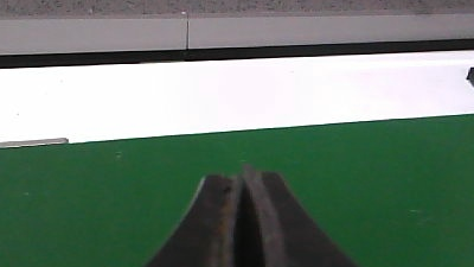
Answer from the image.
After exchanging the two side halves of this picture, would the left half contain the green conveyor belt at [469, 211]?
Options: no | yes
yes
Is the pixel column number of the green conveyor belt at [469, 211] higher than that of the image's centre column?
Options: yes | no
yes
